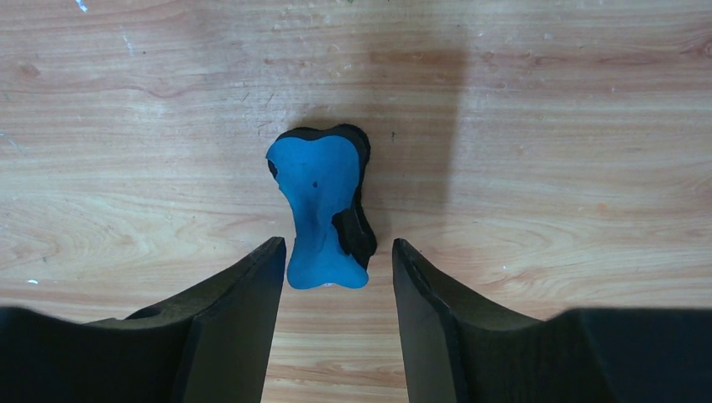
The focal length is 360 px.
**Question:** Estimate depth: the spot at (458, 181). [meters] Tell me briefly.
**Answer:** It's roughly 0.156 m from the lens.

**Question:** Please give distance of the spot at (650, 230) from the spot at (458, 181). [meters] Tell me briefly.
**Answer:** Around 0.087 m, point to point.

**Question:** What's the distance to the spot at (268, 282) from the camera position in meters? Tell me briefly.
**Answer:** Maybe 0.118 m.

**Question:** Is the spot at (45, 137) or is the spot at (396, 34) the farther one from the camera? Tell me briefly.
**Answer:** The spot at (45, 137) is the more distant one.

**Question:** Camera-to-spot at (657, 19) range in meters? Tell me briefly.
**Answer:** I'd say 0.118 m.

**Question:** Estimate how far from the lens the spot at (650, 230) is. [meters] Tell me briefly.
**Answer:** 0.156 m.

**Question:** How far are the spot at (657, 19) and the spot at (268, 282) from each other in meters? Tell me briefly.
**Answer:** ~0.155 m

